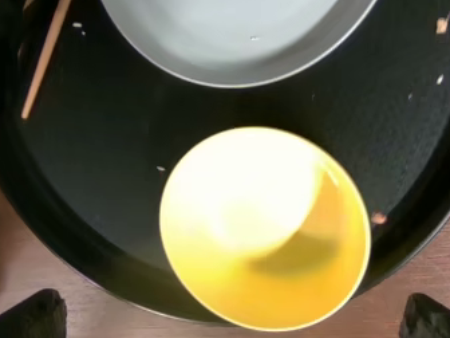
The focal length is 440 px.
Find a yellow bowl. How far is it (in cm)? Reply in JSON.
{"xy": [265, 228], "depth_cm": 28.9}
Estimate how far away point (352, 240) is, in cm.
24.9
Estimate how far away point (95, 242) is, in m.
0.341
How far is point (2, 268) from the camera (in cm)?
38.5
